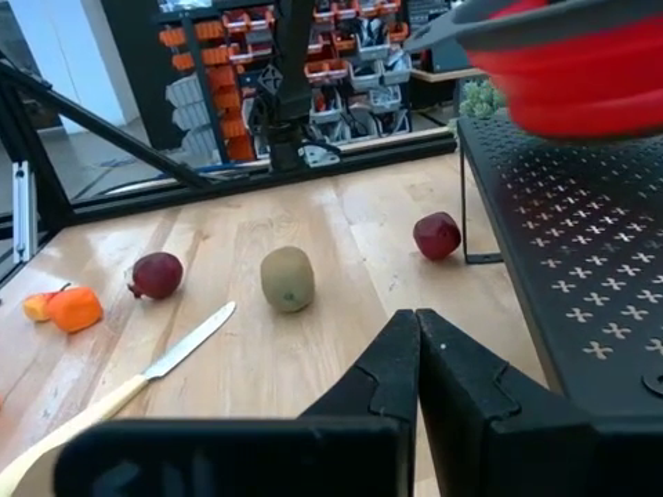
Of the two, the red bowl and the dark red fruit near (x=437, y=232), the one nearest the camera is the red bowl.
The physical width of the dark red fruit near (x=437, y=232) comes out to 0.04 m.
